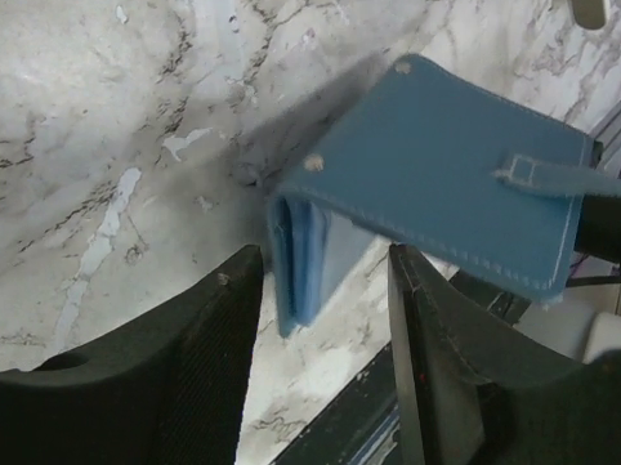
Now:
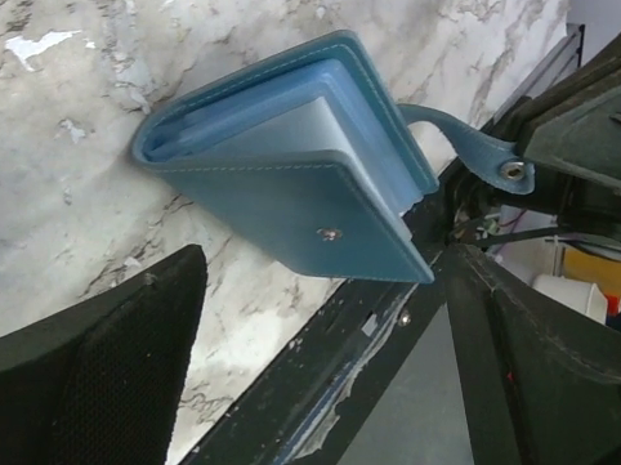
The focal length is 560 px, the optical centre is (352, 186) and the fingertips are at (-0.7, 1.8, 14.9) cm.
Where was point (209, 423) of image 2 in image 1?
[285, 442]
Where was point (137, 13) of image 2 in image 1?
[258, 107]
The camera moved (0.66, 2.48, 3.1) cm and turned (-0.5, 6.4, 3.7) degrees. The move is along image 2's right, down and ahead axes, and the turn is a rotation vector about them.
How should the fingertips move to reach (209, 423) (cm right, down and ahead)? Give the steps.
In image 1: (285, 442)
Lens distortion: small
Without the rotation = (285, 442) rotated by (0.5, -6.4, -3.7) degrees = (238, 447)
Disparity in x = 238 - 209 = 29 px
Pixels from centre = 238 - 352 = -114 px
Depth = (focal length * move right - pixels from centre * move ahead) / disparity = (560 * 0.66 - (-114) * 3.1) / 29 = (369.6 - (-353.4)) / 29 = 723 / 29 = 24.9 cm
Right of the camera = (x - centre x) * depth / focal length = (209 - 352) * 24.9 / 560 = -6.4 cm
Down from the camera = (y - centre y) * depth / focal length = (423 - 186) * 24.9 / 560 = 10.5 cm
Offset = (right, down, depth) - fingertips = (-6.4, 10.5, 24.9) - (-0.7, 1.8, 14.9) = (-5.7, 8.7, 10.0) cm
Between the fingers? no
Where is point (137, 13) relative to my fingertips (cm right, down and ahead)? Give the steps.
In image 1: (258, 107)
Lens distortion: small
Without the rotation = (258, 107) rotated by (0.5, -6.4, -3.7) degrees = (187, 108)
Disparity in y = 108 - 13 = 95 px
Pixels from centre = 108 - 186 = -78 px
Depth = (focal length * move down - pixels from centre * move ahead) / disparity = (560 * 2.48 - (-78) * 3.1) / 95 = (1388.8 - (-241.8)) / 95 = 1630.6 / 95 = 17.2 cm
Right of the camera = (x - centre x) * depth / focal length = (137 - 352) * 17.2 / 560 = -6.6 cm
Down from the camera = (y - centre y) * depth / focal length = (13 - 186) * 17.2 / 560 = -5.3 cm
Offset = (right, down, depth) - fingertips = (-6.6, -5.3, 17.2) - (-0.7, 1.8, 14.9) = (-5.9, -7.1, 2.3) cm
Between the fingers? no
